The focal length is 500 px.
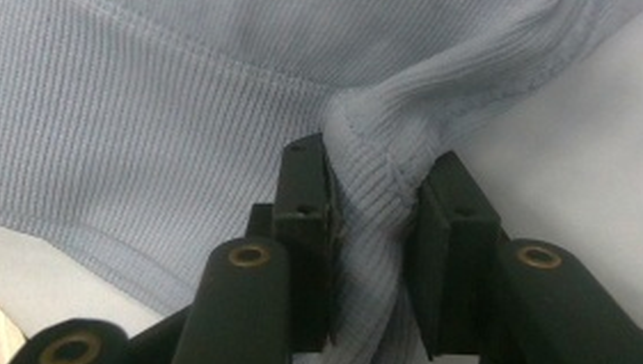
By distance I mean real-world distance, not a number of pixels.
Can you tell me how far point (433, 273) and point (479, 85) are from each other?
38 millimetres

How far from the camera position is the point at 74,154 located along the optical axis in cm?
11.2

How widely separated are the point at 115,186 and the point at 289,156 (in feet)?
0.159

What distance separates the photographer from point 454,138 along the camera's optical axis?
100 mm

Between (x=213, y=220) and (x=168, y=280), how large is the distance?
0.017 m

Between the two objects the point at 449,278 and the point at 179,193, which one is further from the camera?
the point at 179,193

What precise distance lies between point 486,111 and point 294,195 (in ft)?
0.149

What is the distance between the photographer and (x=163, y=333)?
0.222 ft

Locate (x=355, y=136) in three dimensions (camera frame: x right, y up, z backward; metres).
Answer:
(0.006, 0.008, -0.089)

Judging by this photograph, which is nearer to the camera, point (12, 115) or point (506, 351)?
point (506, 351)

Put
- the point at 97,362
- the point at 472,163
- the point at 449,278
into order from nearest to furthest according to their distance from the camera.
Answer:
the point at 97,362, the point at 449,278, the point at 472,163

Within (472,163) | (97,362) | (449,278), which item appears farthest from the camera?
(472,163)

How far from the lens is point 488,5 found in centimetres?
9.7

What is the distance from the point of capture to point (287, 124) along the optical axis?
0.356 feet

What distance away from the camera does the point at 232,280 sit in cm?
6.6

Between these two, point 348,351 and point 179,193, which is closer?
point 348,351

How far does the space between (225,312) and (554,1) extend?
0.264 ft

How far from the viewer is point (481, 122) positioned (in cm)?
10.1

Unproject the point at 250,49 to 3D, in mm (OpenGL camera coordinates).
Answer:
(-15, 29, -105)

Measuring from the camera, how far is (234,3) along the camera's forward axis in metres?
0.104

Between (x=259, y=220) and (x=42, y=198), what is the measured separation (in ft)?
0.199

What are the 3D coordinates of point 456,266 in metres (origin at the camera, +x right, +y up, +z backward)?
(0.020, -0.013, -0.076)

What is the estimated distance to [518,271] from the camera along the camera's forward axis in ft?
0.224
